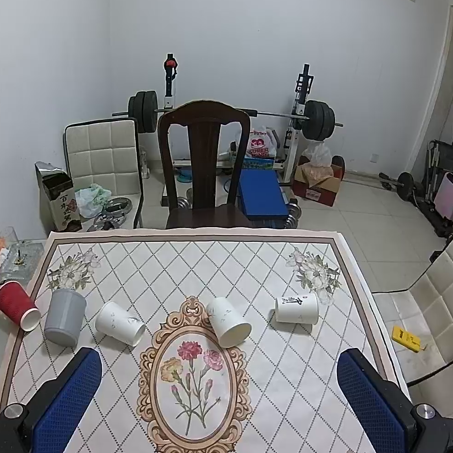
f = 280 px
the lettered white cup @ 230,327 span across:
6 centimeters
